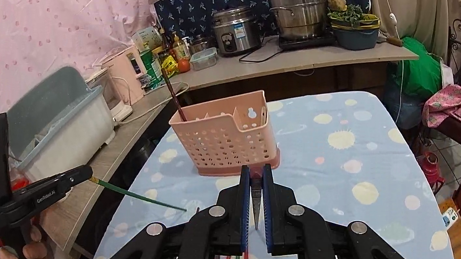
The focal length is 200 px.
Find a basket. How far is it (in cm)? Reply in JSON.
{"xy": [225, 134], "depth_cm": 35.7}
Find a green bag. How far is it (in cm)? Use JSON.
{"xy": [422, 74], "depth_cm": 72.1}
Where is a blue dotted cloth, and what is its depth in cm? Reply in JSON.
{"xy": [348, 165], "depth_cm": 34.7}
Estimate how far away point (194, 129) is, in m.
0.354
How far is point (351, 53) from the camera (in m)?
0.760
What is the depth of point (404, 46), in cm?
75.2
